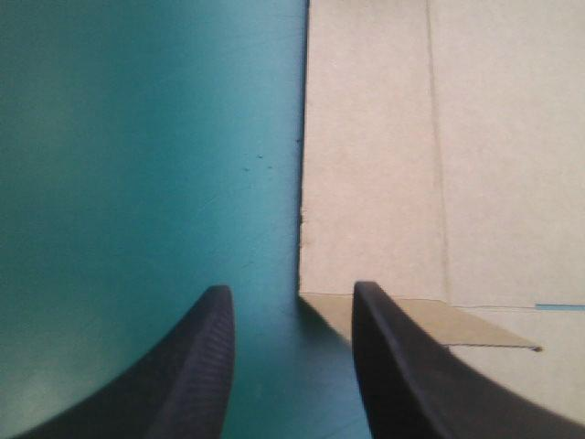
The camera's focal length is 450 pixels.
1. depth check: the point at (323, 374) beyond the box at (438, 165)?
no
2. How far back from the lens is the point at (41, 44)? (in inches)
I'd estimate 12.7 inches.
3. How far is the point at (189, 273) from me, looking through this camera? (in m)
Looks like 0.278 meters.
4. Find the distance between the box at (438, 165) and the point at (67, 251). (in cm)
Just about 24.6 centimeters.
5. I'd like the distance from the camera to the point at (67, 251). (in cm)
Looks like 27.7 centimeters.
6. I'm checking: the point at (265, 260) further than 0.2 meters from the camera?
yes
